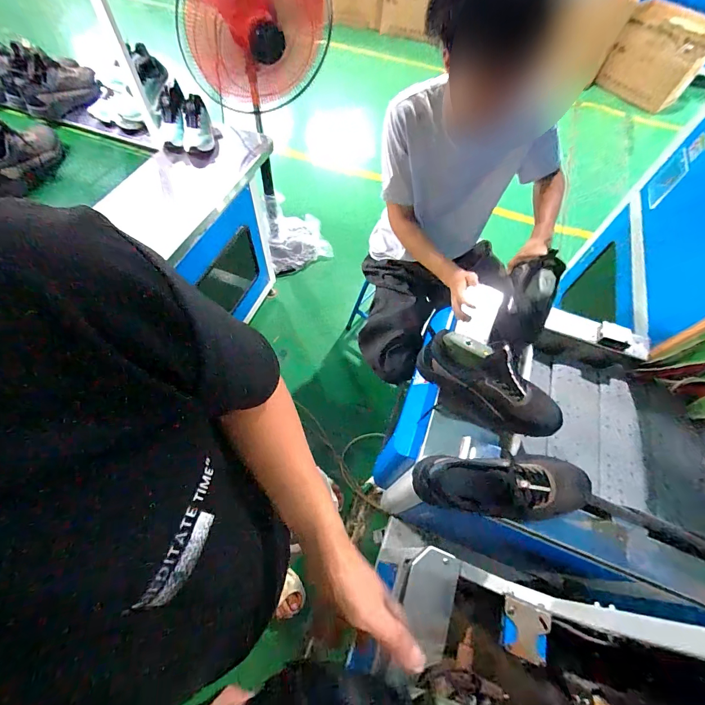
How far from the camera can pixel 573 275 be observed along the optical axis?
1.65 m

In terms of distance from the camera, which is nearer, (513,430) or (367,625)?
(367,625)

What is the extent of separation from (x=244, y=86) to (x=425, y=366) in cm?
118.2

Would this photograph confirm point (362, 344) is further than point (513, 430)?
Yes

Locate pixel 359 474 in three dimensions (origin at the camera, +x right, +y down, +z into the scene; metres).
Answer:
(0.028, 0.511, 1.495)

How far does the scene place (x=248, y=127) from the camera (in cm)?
130.6

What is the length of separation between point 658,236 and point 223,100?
1.63m

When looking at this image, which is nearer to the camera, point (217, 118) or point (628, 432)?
point (628, 432)

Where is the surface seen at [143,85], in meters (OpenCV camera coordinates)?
(-0.691, -0.881, 1.111)

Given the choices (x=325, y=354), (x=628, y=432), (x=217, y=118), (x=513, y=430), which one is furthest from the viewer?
(x=325, y=354)

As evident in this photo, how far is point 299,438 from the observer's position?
0.41 m

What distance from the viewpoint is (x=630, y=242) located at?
1.38 metres

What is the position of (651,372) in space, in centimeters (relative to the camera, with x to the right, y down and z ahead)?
(77.8, 5.2, 94.8)

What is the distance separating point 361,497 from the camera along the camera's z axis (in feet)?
4.74

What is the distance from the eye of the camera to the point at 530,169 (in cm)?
97.9

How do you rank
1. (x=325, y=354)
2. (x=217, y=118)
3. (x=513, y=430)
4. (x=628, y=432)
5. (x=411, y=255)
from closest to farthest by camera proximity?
(x=513, y=430), (x=628, y=432), (x=411, y=255), (x=217, y=118), (x=325, y=354)

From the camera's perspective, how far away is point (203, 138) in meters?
1.18

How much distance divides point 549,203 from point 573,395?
20.85 inches

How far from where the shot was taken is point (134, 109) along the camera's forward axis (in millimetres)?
1184

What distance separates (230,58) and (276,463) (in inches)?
53.65

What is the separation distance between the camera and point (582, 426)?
0.93 meters

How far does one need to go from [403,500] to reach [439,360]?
0.71 metres

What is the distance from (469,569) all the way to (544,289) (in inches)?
24.90
